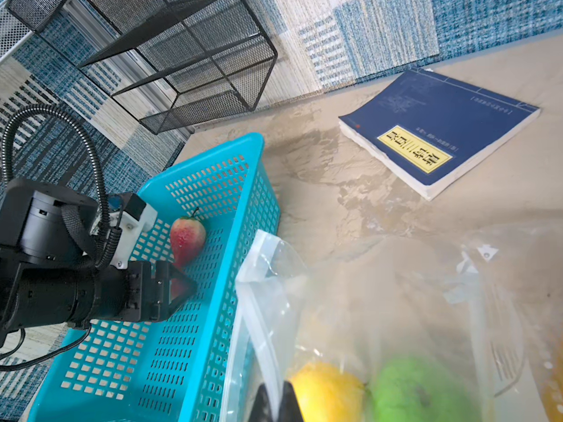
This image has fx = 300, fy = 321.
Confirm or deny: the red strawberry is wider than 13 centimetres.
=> nope
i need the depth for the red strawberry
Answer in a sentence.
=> I'd estimate 47.2 centimetres.
